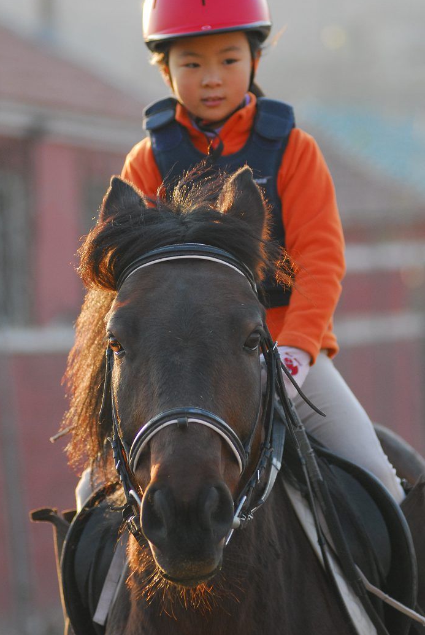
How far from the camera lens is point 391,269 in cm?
3333

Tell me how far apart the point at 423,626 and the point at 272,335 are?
46.9 inches

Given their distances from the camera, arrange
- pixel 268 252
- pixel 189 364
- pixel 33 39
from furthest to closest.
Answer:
pixel 33 39
pixel 268 252
pixel 189 364

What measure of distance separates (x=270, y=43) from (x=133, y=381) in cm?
319

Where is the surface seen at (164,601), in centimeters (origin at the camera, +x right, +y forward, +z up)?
(-13, 533, -78)

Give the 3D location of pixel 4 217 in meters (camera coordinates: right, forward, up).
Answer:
(-2.75, 25.69, 1.32)

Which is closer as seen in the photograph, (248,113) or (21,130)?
(248,113)

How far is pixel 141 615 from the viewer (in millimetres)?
5472

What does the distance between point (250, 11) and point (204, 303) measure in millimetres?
2349

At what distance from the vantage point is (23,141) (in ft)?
87.0

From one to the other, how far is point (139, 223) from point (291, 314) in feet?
3.23

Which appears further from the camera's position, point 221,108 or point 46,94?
point 46,94

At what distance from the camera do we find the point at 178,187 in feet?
19.7

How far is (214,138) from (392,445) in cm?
211

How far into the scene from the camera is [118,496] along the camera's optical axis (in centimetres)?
581

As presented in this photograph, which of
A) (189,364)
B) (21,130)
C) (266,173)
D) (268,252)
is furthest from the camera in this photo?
(21,130)

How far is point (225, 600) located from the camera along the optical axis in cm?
530

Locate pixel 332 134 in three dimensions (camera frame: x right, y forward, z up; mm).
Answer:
(3345, 54075, 5102)

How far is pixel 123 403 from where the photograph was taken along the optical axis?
5.04 m

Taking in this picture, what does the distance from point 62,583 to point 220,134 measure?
5.90 ft

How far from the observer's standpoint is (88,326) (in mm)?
5892

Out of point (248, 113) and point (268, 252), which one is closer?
point (268, 252)

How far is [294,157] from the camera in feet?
23.1
